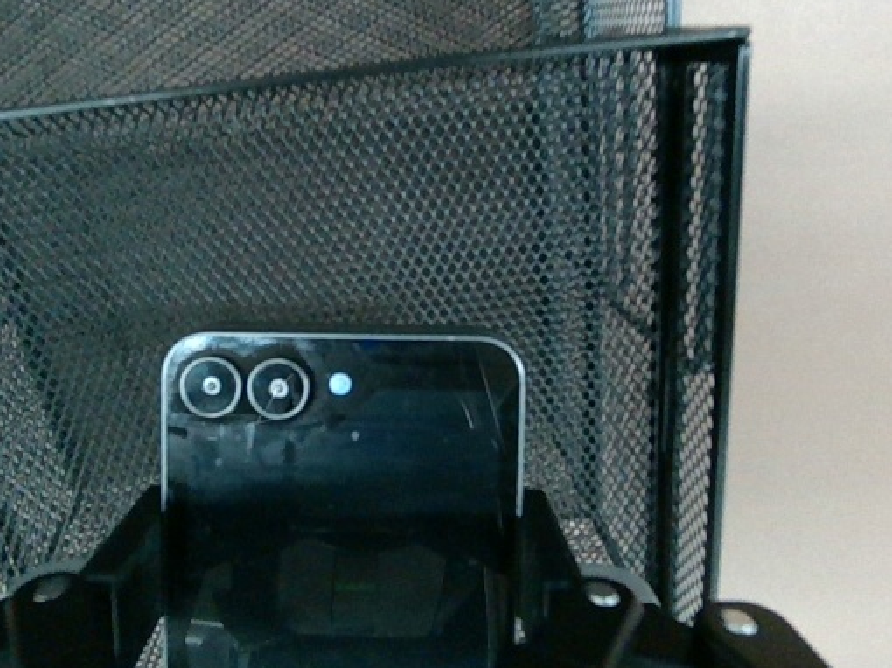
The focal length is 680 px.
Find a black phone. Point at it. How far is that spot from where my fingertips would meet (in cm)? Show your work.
Where the fingertips would meet: pixel (351, 515), depth ≈ 16.4 cm
Black phone: pixel (343, 467), depth ≈ 13.7 cm
Forward = object depth - fingertip depth = 13.7 - 16.4 = -2.7 cm
Right of the fingertips ≈ 0.0 cm
Down from the fingertips ≈ -1.9 cm
Total distance = √(forward² + right² + down²) = √((-2.7)² + 0.0² + (-1.9)²) = 3.3 cm
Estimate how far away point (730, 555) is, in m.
0.38
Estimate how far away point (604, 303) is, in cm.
23.8
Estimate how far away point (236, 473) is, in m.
0.14
